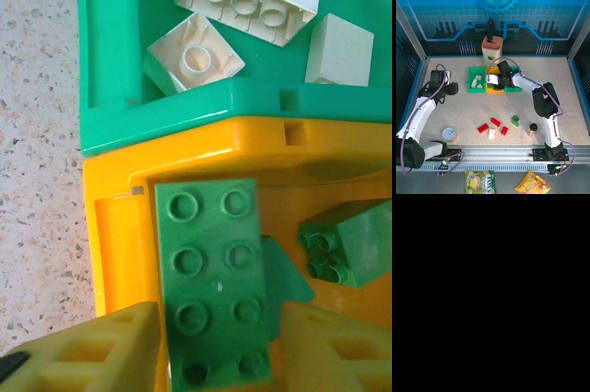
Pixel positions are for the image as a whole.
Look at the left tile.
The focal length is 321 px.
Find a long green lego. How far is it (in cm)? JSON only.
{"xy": [210, 261], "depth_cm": 9.1}
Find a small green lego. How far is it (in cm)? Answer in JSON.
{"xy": [353, 240], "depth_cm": 14.5}
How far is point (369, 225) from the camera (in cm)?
14.9
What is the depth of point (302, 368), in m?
0.07
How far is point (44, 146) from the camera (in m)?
0.14
